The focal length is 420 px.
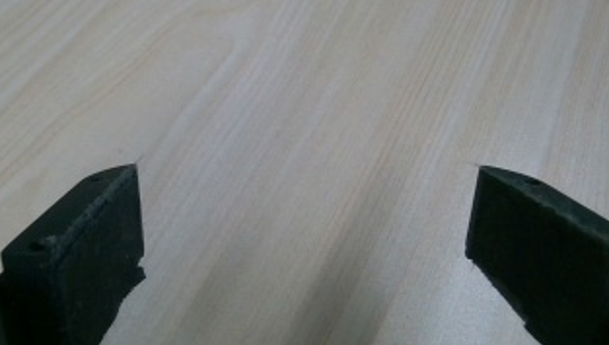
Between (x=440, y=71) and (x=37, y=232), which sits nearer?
(x=37, y=232)

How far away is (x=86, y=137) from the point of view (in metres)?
0.147

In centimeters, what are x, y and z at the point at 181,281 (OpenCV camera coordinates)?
(-3.9, 3.4, 13.1)

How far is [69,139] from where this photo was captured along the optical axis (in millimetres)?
146

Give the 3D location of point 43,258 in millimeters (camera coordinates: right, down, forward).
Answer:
(-39, 13, 60)

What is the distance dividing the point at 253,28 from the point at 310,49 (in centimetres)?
2.6

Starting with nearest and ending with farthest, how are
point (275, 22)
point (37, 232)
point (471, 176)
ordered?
1. point (37, 232)
2. point (471, 176)
3. point (275, 22)

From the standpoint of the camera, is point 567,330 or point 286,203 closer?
point 567,330

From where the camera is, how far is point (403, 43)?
0.177 m

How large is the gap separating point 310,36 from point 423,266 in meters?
0.100

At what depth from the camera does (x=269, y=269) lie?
0.135 meters

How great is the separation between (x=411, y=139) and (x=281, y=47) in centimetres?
6.3

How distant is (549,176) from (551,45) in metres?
0.062

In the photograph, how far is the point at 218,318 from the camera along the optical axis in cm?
12.8

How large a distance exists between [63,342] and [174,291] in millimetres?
66

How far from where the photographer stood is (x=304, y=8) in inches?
7.12

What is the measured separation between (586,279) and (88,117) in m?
0.153

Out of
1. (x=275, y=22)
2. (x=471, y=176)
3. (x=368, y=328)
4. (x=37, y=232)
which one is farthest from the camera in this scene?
(x=275, y=22)

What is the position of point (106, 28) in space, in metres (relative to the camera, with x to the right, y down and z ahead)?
(-0.083, -0.060, 0.168)

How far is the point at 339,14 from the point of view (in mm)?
181

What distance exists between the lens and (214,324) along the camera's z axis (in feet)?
0.416

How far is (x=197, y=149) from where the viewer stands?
149 mm

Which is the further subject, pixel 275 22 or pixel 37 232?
pixel 275 22
